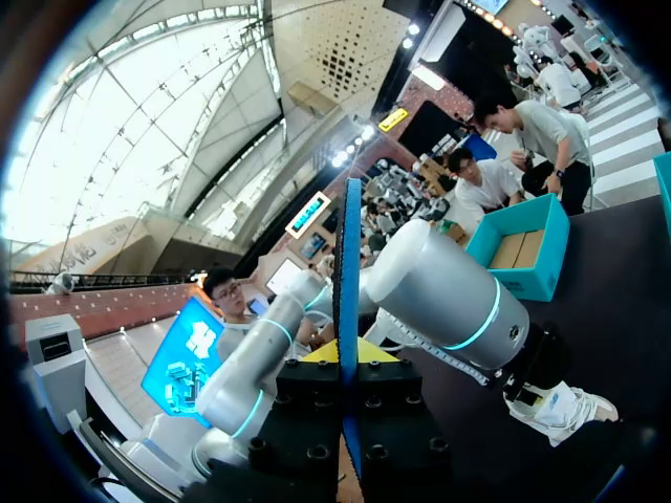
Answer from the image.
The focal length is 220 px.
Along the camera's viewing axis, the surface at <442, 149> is 18.4 feet out.
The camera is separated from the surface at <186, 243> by 15.8 feet.
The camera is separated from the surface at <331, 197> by 23.9 feet.
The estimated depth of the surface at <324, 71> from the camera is 14.7 feet.
